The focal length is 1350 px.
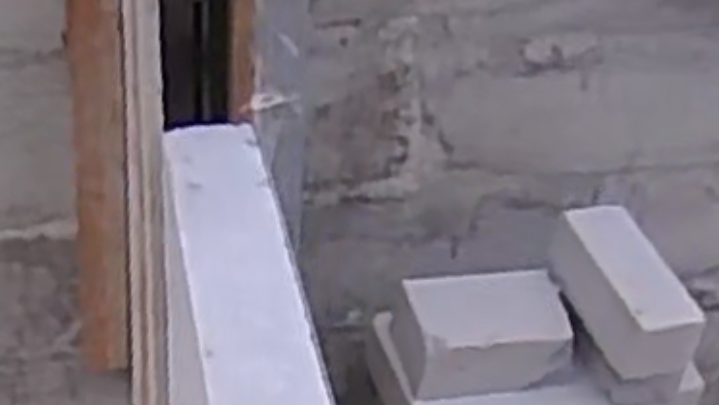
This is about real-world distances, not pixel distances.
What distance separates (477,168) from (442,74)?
141 millimetres

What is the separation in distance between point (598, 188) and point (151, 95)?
0.756 m

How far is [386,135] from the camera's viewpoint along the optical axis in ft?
5.067

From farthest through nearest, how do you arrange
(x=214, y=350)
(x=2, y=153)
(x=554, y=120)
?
(x=554, y=120), (x=2, y=153), (x=214, y=350)

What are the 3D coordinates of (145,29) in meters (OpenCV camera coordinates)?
(-0.168, -0.135, 1.064)

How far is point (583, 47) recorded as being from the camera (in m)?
1.533

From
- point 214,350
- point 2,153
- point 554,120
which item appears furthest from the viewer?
point 554,120

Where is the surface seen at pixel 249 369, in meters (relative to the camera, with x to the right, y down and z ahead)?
(-0.070, 0.106, 0.860)

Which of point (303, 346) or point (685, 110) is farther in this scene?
point (685, 110)

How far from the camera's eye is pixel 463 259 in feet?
5.437

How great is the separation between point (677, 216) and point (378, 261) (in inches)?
15.88

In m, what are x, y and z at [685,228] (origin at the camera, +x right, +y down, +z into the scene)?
(0.423, 0.034, 1.748)

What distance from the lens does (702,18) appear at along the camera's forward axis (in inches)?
60.93

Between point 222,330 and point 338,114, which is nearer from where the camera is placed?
point 222,330

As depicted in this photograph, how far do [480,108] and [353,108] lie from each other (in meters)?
0.153

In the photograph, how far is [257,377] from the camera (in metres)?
0.854

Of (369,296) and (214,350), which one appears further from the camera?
(369,296)

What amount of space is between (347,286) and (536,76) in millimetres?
345

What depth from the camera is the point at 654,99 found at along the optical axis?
1.609 metres

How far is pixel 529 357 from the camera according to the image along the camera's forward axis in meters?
1.466

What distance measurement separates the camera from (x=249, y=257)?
966 millimetres

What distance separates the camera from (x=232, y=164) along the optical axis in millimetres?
1045

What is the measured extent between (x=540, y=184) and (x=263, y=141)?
63.8 centimetres
